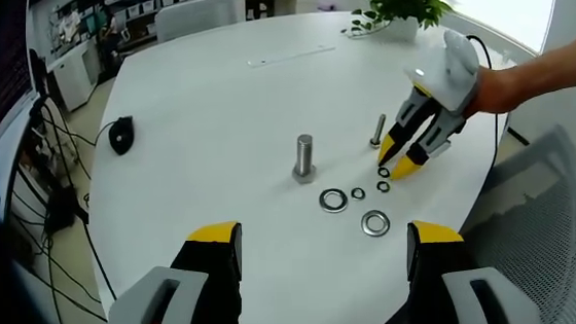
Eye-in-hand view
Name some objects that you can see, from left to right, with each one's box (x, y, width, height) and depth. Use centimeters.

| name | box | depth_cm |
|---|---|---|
| large metal bolt | [292, 134, 24, 50] | 27.8 |
| metal washer | [361, 210, 30, 27] | 25.2 |
| small metal bolt | [369, 114, 17, 35] | 34.2 |

